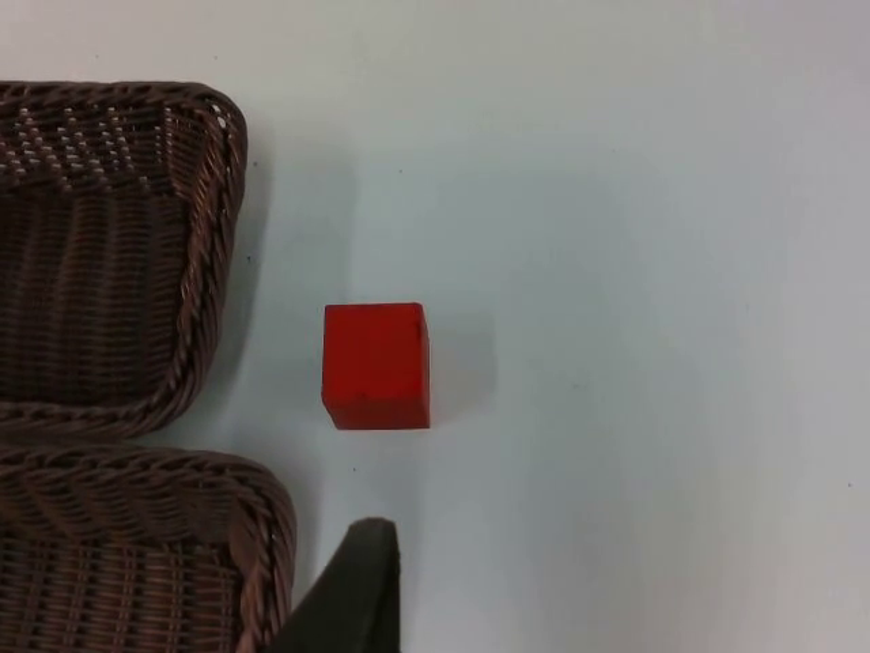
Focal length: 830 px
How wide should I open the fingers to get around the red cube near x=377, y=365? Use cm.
I'd put it at 5 centimeters.
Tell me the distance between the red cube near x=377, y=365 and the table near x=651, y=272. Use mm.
The distance is about 168 millimeters.
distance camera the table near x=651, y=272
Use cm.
It's roughly 46 centimeters from the lens.
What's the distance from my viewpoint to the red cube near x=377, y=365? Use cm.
It's 39 centimeters away.
